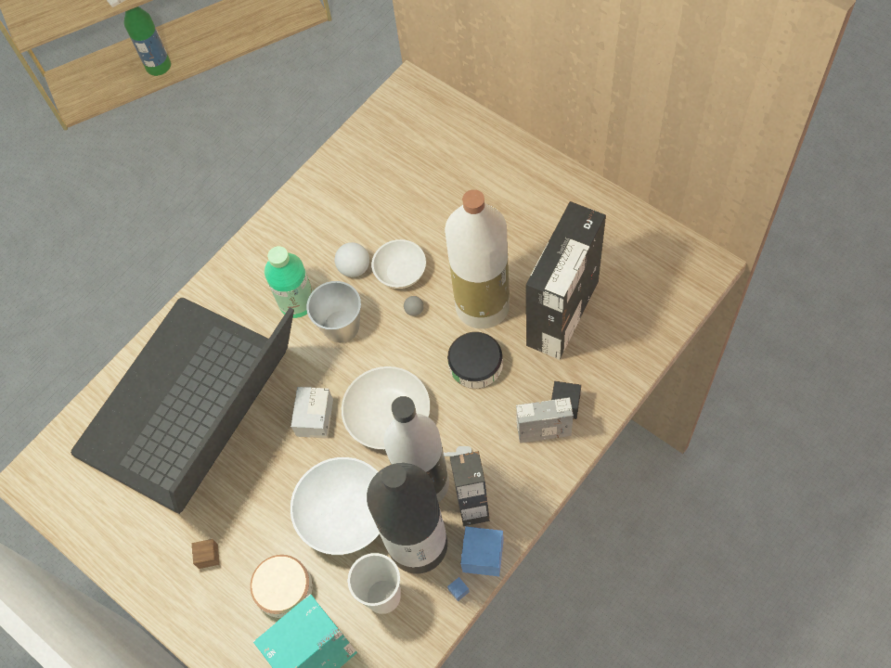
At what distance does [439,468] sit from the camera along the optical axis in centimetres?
151.5

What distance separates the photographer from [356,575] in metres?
1.499

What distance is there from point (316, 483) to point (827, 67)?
902 millimetres

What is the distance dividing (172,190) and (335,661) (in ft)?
5.985

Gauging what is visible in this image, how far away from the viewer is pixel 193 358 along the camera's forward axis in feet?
5.699

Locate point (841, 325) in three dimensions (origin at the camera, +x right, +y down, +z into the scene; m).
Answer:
(0.970, -0.022, 2.673)

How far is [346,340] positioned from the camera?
5.712 feet

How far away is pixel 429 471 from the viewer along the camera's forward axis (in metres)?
1.488

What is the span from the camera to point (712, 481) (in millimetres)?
2523

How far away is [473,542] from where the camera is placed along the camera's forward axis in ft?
5.033

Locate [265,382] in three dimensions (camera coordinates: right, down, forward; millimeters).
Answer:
(-283, 77, 1721)

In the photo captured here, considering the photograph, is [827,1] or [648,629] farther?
[648,629]

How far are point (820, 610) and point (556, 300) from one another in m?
1.257

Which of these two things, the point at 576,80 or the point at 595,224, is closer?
the point at 595,224

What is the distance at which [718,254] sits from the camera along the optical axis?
5.798 ft

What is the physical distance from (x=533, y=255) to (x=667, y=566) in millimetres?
988

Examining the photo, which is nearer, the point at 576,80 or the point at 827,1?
the point at 827,1

